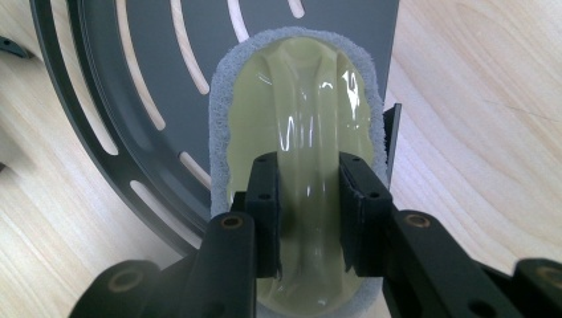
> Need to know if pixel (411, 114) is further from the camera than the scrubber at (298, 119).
yep
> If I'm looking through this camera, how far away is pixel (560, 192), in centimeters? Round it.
roughly 18 centimeters
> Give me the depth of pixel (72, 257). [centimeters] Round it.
roughly 21 centimeters
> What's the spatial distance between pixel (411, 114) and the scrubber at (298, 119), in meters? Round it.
roughly 0.12 meters
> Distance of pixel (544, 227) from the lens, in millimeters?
roughly 183 millimeters
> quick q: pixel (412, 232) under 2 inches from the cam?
nope
